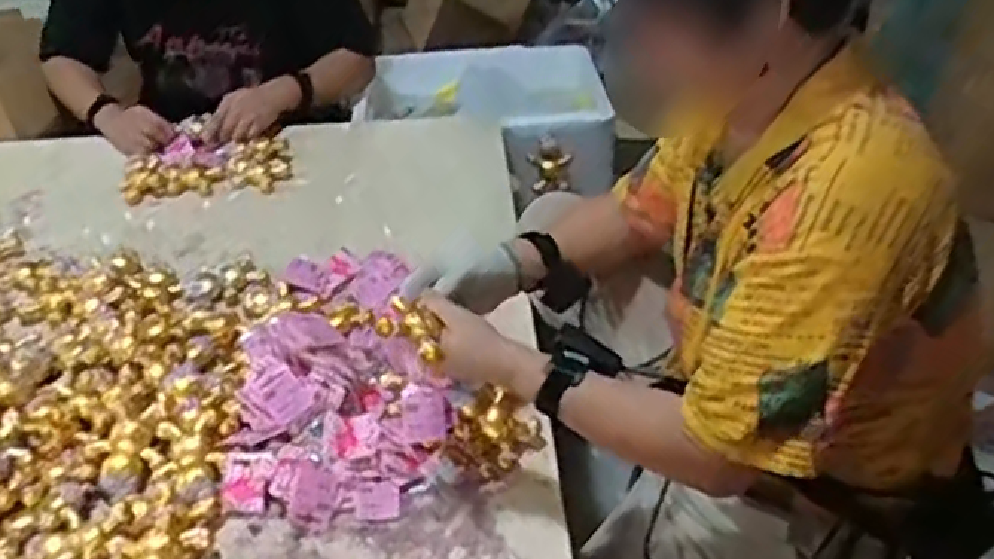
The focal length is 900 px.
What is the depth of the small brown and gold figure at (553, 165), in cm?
161.8
